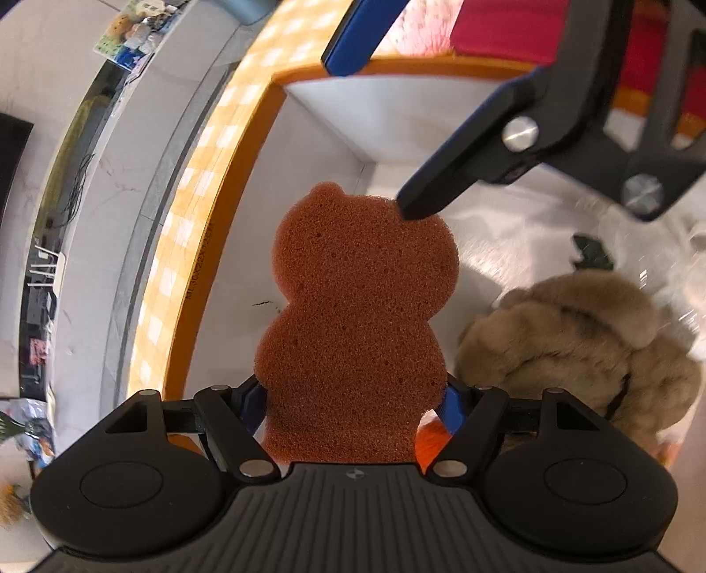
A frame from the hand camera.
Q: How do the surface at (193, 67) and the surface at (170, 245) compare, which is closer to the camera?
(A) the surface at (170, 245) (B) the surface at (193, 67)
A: A
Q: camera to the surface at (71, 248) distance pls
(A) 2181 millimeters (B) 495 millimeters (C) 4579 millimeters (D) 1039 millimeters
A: D
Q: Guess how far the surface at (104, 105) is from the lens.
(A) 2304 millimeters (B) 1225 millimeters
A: B
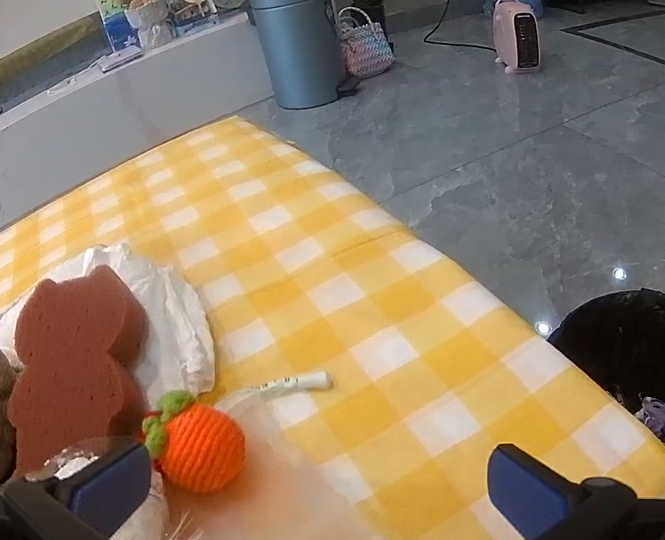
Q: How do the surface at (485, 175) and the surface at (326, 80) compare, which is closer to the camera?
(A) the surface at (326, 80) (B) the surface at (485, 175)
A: B
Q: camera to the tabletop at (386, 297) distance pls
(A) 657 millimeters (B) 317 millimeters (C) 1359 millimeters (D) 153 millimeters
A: B
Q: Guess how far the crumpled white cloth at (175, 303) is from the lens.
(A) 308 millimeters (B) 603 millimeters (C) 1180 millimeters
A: A
